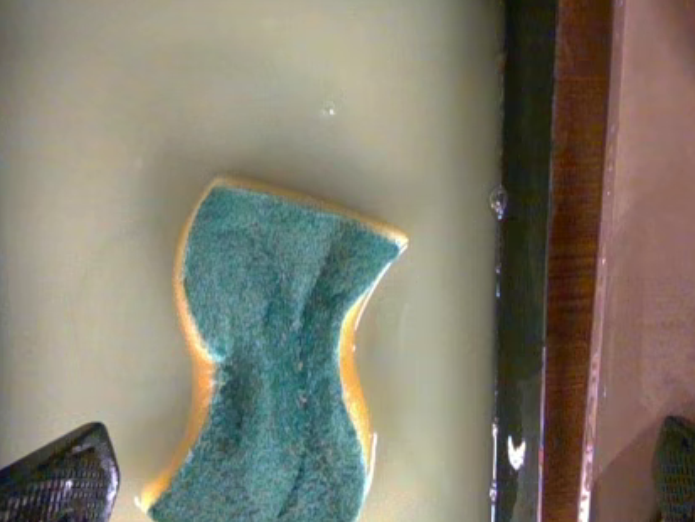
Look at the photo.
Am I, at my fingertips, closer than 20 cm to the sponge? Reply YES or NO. YES
